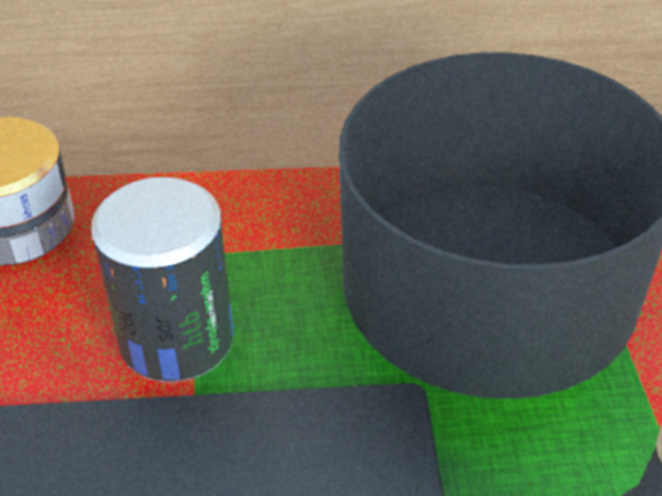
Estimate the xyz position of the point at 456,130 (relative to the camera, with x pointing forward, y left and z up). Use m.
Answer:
(0.734, -0.087, 0.082)

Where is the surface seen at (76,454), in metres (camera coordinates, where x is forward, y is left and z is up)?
(0.594, 0.146, -0.119)

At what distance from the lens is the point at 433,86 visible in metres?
0.70

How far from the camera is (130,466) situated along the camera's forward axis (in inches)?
23.14

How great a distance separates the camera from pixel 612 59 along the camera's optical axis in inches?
41.92

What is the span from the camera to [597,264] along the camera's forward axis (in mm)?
562

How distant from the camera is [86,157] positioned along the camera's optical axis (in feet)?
3.68

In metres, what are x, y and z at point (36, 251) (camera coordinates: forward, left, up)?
(0.716, 0.203, -0.002)

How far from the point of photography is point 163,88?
1064 mm

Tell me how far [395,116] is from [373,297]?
0.448ft

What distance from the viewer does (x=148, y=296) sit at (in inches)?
23.10

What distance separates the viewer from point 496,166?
757 millimetres

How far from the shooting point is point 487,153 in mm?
749
